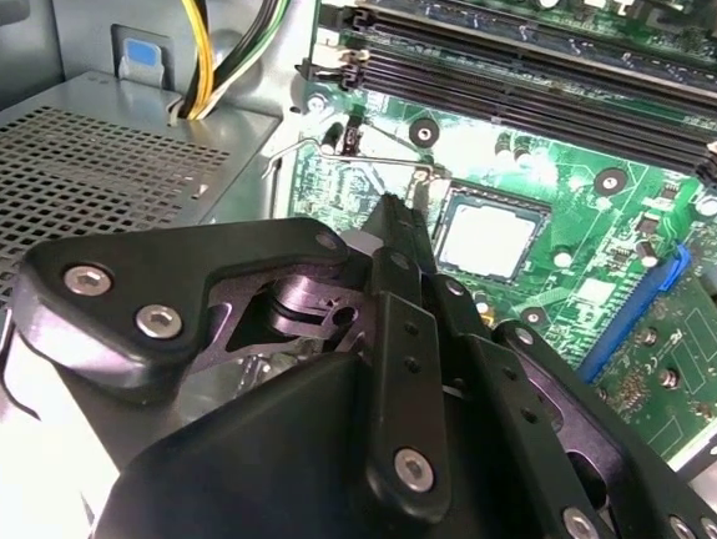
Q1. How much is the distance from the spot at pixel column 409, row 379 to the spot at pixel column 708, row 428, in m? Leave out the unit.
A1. 0.140

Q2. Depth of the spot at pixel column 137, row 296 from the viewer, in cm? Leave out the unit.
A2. 7.3

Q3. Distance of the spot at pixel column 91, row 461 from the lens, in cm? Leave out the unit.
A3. 6.4

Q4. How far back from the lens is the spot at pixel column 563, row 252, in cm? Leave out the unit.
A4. 21.2

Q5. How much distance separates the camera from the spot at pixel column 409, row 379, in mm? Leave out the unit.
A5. 80

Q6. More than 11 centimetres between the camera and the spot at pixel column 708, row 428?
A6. Yes

